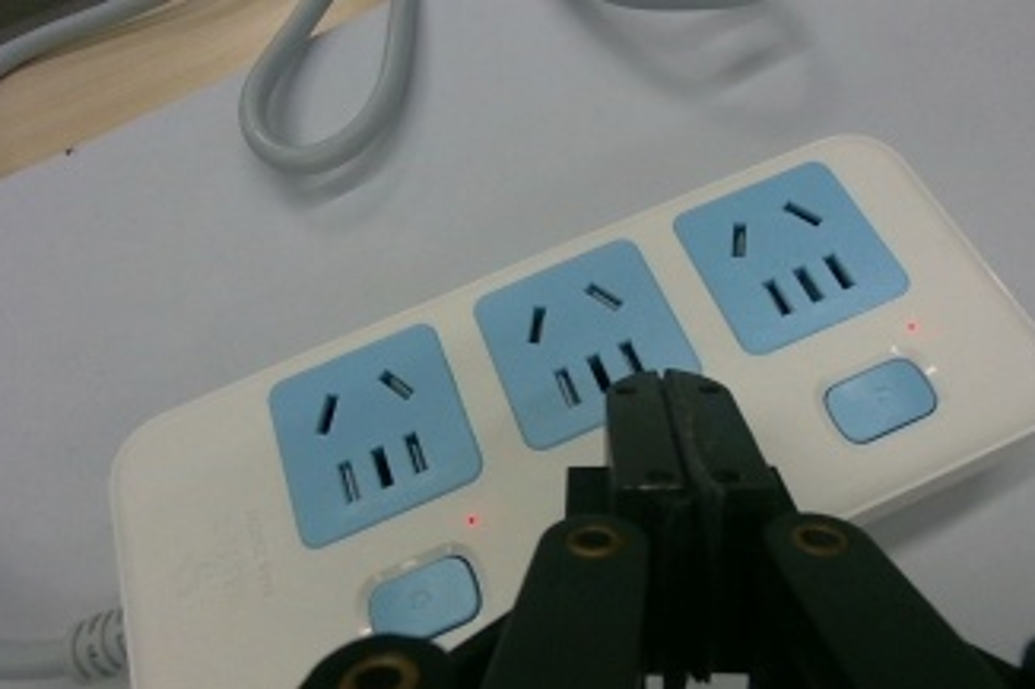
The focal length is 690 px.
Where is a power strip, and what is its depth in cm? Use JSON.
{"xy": [338, 500], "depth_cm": 12.1}
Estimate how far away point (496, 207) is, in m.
0.18
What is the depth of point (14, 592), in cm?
15.2
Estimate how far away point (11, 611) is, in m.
0.15
